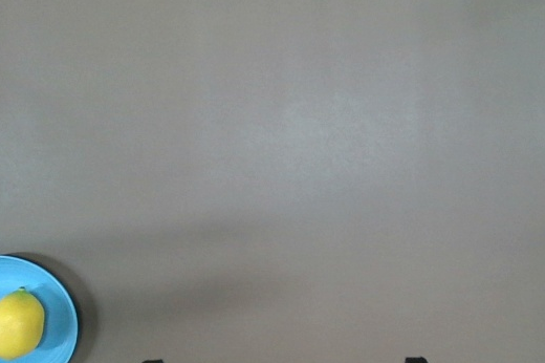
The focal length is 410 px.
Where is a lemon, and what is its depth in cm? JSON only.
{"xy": [14, 324], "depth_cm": 51.6}
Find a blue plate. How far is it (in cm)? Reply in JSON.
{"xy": [62, 319], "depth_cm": 56.6}
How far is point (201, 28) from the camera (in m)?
0.555
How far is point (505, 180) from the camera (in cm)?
62.4
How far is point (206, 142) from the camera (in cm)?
57.1
